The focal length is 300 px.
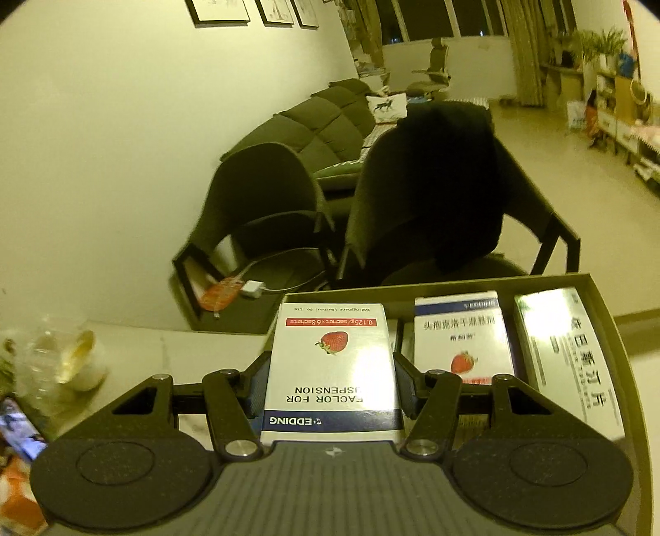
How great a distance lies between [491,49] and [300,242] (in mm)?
4183

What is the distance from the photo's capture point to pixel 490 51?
9.360ft

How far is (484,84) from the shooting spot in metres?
3.187

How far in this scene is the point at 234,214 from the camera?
968mm

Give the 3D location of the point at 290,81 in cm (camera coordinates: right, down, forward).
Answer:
(-27.1, -132.8, 166.4)

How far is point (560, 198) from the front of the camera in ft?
5.086

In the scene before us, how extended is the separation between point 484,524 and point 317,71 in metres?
2.720

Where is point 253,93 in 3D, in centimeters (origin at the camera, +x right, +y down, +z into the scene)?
(-39.8, -98.0, 130.9)

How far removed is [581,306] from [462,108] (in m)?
0.547

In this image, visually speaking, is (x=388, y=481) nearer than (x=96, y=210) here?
Yes

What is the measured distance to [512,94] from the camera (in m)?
3.133

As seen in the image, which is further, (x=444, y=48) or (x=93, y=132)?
(x=444, y=48)

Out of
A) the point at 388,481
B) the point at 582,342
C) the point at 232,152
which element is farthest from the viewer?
the point at 232,152

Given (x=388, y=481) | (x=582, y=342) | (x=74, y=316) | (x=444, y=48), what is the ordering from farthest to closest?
(x=444, y=48) → (x=74, y=316) → (x=582, y=342) → (x=388, y=481)

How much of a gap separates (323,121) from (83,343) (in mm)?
1624

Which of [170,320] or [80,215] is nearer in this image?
[80,215]

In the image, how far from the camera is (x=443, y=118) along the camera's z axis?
1.803 feet

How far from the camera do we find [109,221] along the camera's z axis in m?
0.677

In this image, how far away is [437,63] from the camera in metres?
3.007

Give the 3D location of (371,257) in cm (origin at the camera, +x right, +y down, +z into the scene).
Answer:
(8.3, -6.4, 67.2)

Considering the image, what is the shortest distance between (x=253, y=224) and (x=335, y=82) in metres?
2.081

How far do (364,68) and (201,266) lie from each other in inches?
137.91

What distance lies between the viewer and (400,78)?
137.24 inches
